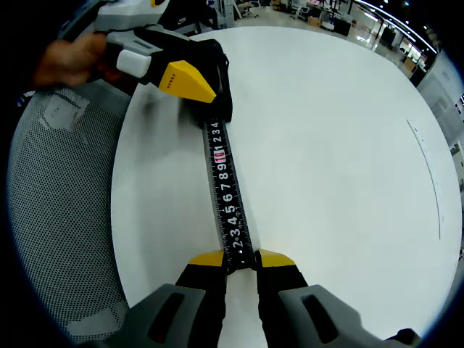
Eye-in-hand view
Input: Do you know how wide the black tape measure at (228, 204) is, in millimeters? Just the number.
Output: 23
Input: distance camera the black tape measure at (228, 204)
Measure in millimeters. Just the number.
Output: 125
